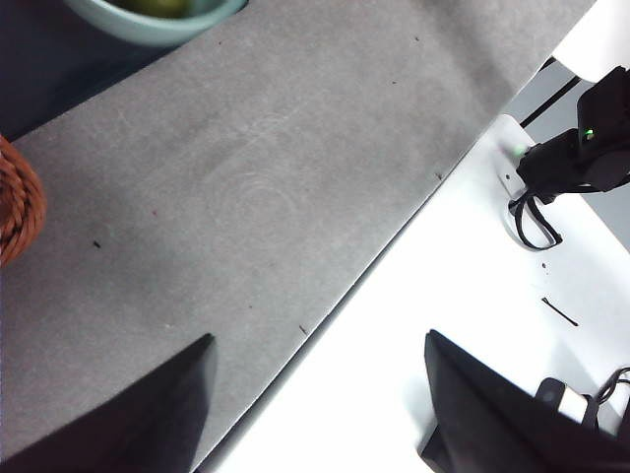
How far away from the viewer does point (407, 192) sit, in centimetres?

Roughly 43.0 centimetres.

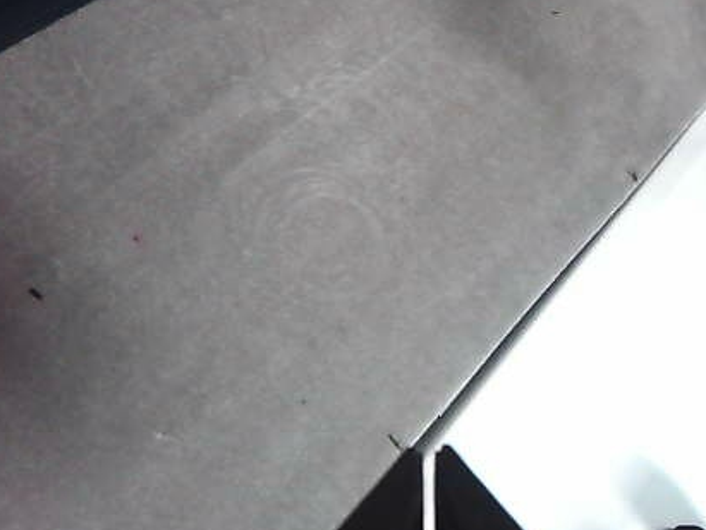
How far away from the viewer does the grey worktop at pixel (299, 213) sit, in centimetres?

Roughly 36.2 centimetres.

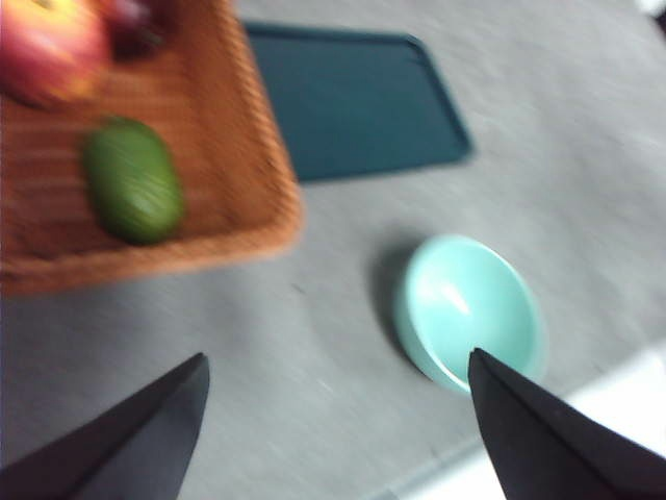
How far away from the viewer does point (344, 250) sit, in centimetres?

Roughly 38.8 centimetres.

